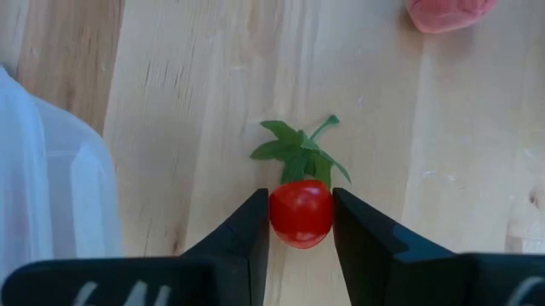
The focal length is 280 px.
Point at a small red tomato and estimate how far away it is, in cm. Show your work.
Position in the image: (301, 199)
Endpoints: (301, 181), (301, 248)
Span in the image = 248 - 181 = 67 px
True span ≈ 2.4 cm
Depth = focal length · true span / span in the image = 280 · 2.4 / 67 = 10.0 cm
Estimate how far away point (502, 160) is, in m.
0.119
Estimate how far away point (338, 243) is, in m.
0.092
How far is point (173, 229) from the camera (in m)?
0.120
